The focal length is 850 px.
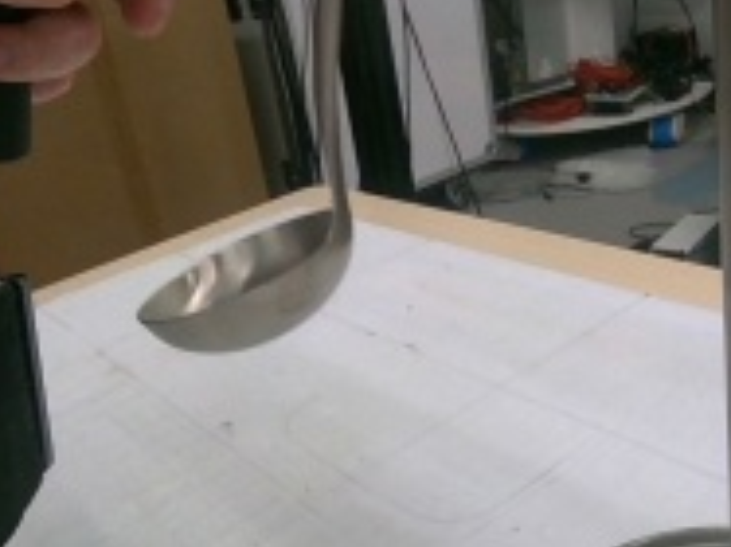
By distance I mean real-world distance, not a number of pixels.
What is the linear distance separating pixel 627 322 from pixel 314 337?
0.628 feet

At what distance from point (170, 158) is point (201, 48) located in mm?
316

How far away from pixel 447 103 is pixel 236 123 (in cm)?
89.3

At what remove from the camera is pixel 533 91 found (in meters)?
3.46

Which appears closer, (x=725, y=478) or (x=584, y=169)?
(x=725, y=478)

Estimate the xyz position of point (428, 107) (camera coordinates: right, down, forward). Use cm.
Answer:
(21.3, -57.0, 292.1)

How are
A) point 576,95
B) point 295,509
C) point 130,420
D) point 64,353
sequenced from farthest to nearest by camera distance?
point 576,95, point 64,353, point 130,420, point 295,509

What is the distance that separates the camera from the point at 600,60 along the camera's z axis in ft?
11.42

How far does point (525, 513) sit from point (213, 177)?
2.15 metres

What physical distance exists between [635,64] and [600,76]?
0.28 metres

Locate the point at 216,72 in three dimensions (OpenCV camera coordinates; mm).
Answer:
(-416, -564, 2372)

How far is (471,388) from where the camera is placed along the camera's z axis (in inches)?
17.88

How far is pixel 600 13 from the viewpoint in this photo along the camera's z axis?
137.15 inches

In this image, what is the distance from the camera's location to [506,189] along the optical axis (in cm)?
303.7

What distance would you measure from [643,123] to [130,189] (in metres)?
1.99

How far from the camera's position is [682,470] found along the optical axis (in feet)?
1.19

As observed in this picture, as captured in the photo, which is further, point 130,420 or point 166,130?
point 166,130

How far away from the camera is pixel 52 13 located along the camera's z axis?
249 mm

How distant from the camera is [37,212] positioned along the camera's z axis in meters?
2.09

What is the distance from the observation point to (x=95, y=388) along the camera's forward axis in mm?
536

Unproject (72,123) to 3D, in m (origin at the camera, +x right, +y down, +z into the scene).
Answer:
(-0.736, -0.378, 2.116)

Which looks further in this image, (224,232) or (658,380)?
(224,232)

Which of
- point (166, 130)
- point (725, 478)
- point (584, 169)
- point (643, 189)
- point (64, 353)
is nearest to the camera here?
point (725, 478)
